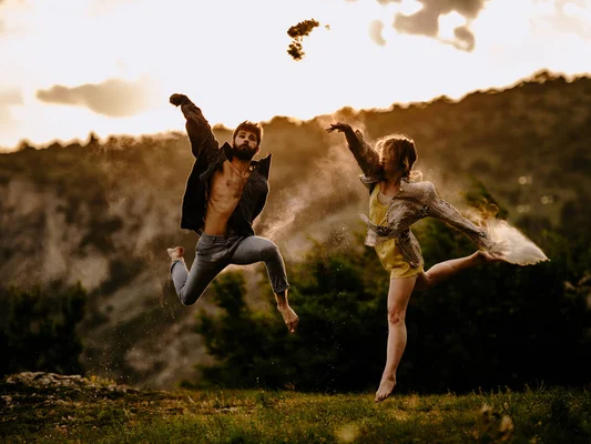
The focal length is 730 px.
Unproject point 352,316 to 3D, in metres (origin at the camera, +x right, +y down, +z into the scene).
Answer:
(1.88, 3.15, 24.41)

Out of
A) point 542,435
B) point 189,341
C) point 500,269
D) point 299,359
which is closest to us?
point 542,435

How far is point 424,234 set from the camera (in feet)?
95.9

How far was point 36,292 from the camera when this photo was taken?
30.8 m

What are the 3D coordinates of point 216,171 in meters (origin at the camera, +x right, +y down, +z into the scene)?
(-0.93, -0.60, 8.68)

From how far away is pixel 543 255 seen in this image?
934 cm

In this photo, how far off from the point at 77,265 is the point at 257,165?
6416cm

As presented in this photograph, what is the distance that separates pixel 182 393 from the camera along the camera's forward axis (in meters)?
13.3

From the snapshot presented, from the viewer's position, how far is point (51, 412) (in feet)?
38.1

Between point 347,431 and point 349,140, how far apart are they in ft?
10.6

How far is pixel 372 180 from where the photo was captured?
879 centimetres

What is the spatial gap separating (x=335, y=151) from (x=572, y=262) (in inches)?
764

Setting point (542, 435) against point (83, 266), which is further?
point (83, 266)

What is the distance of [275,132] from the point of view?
7111cm

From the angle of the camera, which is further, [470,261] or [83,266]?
[83,266]

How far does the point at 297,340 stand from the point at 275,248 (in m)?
16.6

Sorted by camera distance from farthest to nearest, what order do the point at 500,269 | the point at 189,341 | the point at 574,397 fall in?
the point at 189,341 → the point at 500,269 → the point at 574,397

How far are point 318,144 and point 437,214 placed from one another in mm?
55616

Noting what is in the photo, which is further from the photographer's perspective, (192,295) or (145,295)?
(145,295)

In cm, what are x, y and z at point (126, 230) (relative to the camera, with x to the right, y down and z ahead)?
(-1706, 84, 7412)

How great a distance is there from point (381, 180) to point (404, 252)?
2.99 feet

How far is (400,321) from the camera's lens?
8491 mm

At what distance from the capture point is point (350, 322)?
24319 millimetres
